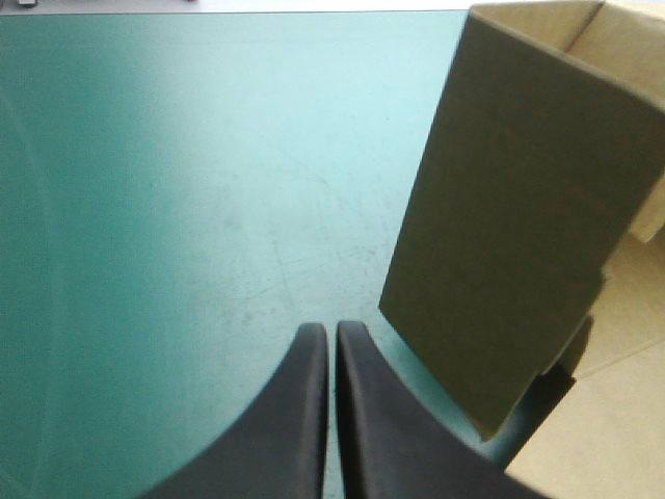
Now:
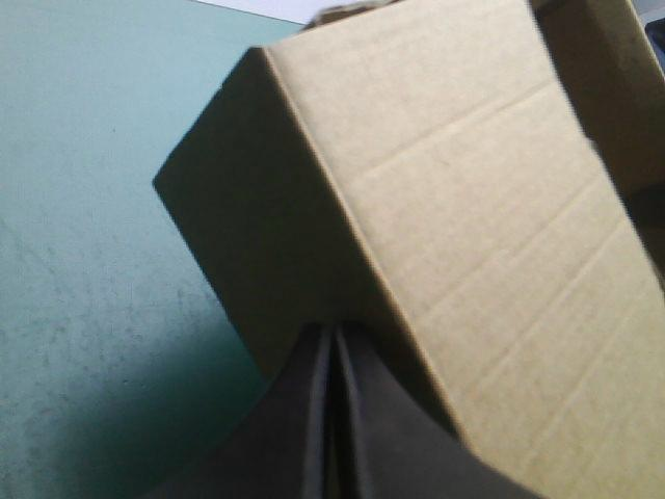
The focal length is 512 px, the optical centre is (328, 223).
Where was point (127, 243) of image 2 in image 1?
[407, 197]
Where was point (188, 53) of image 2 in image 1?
[436, 50]
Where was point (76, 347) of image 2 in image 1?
[383, 266]
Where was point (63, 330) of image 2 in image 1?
[373, 254]
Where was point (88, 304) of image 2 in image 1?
[387, 238]
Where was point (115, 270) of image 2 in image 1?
[402, 216]
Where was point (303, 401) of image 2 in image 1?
on the gripper
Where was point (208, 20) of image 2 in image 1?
[449, 20]
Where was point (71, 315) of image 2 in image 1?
[377, 245]
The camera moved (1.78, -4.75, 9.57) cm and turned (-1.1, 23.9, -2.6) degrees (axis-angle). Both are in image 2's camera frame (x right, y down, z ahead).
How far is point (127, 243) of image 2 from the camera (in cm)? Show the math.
Same point in image 1: (407, 197)
Lens distortion: small
With the camera's turn undone = (407, 197) rotated by (1.1, -23.9, 2.6) degrees = (191, 185)
Parallax in x = 191 − 127 = 64 px
Pixels from centre = 191 − 328 = -137 px
Depth = (focal length × move right − pixels from centre × move ahead) / parallax = (512 × 1.78 − (-137) × 9.57) / 64 = (911.36 − (-1311.09)) / 64 = 2222.45 / 64 = 34.7 cm
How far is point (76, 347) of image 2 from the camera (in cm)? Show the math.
Same point in image 1: (383, 266)
Lens distortion: small
With the camera's turn undone = (383, 266) rotated by (1.1, -23.9, 2.6) degrees = (162, 255)
Parallax in y = 255 − 347 = -92 px
Pixels from centre = 255 − 223 = 32 px
Depth = (focal length × move down − pixels from centre × move ahead) / parallax = (512 × (-4.75) − 32 × 9.57) / (-92) = (-2432 − 306.24) / (-92) = -2738.24 / (-92) = 29.8 cm
